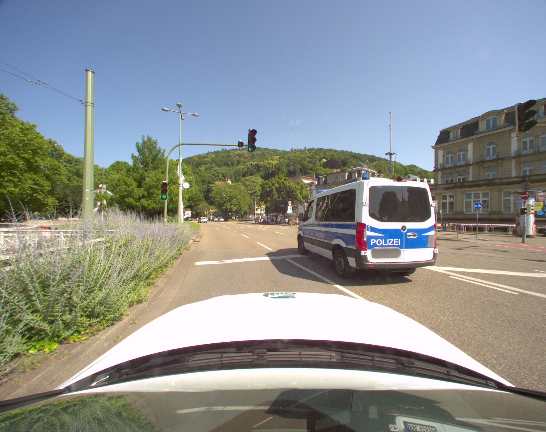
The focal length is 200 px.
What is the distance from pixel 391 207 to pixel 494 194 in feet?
115

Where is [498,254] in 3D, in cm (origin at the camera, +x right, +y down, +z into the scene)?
(997, 178, 920)

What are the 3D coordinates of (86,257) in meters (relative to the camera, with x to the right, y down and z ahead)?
(-2.30, 0.50, 2.48)

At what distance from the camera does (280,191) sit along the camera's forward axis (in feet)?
141

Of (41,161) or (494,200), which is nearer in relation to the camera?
(41,161)

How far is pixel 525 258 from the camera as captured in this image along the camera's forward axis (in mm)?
8519

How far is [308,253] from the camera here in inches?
313

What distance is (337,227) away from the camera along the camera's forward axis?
17.1ft

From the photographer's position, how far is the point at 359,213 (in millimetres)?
4282

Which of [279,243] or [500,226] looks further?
[500,226]

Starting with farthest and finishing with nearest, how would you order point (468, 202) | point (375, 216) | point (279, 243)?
point (468, 202) > point (279, 243) > point (375, 216)

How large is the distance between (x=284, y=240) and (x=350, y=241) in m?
8.57

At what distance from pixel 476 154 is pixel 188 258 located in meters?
46.4

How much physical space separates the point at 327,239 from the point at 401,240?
6.17 feet

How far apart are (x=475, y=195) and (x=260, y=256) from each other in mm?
42488

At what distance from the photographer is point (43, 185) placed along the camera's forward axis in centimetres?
3663

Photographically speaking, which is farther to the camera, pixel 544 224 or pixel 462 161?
pixel 462 161

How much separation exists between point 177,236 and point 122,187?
1351 inches

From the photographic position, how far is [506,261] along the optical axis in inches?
304

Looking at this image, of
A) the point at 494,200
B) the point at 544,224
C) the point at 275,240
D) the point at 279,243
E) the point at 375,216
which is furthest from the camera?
the point at 494,200

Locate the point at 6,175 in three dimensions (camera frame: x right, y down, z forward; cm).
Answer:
(-2860, -414, 2162)

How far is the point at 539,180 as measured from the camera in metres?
24.9

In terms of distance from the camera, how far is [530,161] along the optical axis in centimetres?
2925
